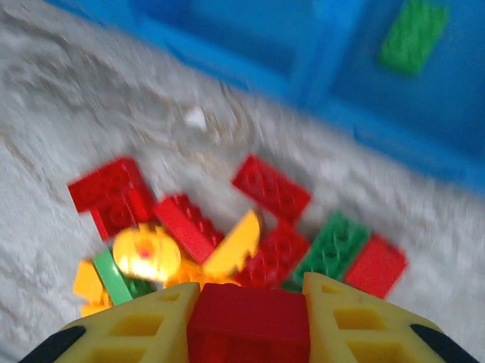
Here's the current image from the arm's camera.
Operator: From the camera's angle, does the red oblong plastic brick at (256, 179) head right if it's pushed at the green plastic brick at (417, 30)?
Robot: yes
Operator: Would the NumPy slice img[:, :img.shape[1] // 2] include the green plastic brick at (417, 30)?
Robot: no
